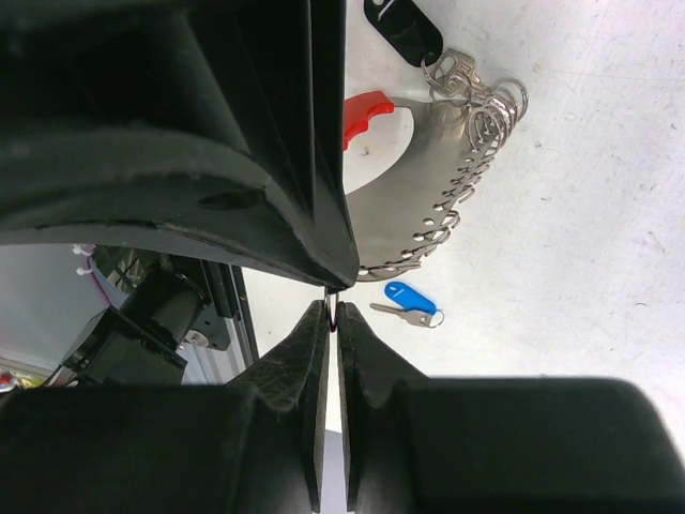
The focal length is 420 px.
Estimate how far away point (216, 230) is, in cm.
6.5
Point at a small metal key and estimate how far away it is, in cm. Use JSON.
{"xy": [417, 318], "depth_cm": 36.5}
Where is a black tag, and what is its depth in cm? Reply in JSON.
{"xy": [400, 21], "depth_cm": 21.3}
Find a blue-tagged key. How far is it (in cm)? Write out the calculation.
Location: (398, 291)
Edges: (388, 285), (432, 315)
Span in the image = √((432 - 388)² + (315 - 285)²) = 53 px
Physical span ≈ 4.7 cm
Depth = focal length · physical span / span in the image = 420 · 4.7 / 53 = 37.2 cm
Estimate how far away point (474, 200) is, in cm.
27.5
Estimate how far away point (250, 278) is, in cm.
38.8
